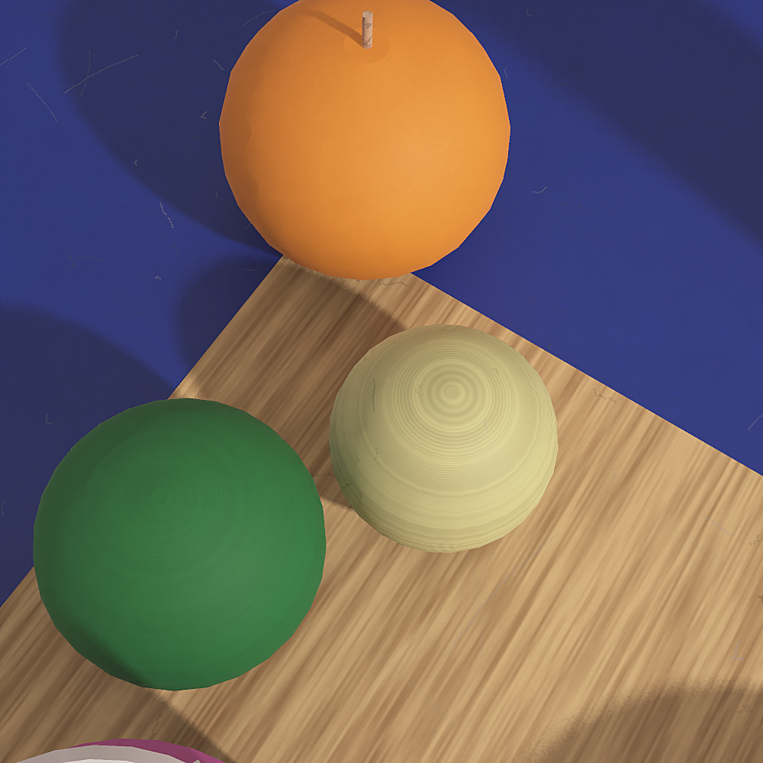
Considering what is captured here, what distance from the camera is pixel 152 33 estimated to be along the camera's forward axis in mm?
354

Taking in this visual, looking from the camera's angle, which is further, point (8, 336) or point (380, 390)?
point (8, 336)

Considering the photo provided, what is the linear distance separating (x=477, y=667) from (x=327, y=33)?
0.163m

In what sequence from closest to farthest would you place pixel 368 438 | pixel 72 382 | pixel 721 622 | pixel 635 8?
pixel 368 438
pixel 721 622
pixel 72 382
pixel 635 8

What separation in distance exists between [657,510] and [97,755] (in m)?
0.185

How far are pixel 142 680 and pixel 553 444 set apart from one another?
108mm

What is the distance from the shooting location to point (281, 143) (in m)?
0.263

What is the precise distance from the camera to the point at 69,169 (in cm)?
33.2

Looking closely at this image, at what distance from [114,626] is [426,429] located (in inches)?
3.09

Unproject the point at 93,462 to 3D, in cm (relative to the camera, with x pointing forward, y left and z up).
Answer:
(22.9, 6.1, -1.7)

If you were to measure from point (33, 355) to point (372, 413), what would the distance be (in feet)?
0.376

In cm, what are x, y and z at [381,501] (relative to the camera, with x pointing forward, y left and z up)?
(24.9, 0.0, -2.8)

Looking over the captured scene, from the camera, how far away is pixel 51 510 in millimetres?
230

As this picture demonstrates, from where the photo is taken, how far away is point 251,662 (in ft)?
0.777

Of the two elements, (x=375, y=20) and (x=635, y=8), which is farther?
(x=635, y=8)

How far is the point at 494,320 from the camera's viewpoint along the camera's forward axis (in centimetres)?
31.4

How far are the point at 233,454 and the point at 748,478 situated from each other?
149 millimetres

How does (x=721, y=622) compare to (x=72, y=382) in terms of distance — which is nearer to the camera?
(x=721, y=622)

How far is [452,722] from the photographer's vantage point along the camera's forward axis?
10.54 inches

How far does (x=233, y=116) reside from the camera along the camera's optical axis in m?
0.274

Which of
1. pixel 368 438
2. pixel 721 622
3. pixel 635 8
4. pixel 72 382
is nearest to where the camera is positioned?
pixel 368 438

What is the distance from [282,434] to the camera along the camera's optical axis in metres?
0.298

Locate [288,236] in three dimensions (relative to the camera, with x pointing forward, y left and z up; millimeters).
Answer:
(278, 24, 38)
